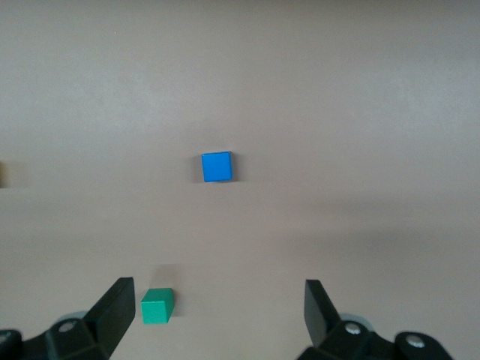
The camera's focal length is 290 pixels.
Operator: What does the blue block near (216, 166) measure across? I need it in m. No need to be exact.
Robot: 0.05
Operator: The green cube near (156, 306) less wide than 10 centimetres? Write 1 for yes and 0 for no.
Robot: 1
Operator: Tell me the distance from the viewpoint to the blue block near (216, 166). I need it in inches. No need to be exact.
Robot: 20
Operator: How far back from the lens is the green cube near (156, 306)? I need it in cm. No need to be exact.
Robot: 56
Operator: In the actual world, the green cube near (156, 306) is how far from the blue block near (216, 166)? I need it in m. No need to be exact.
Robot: 0.30
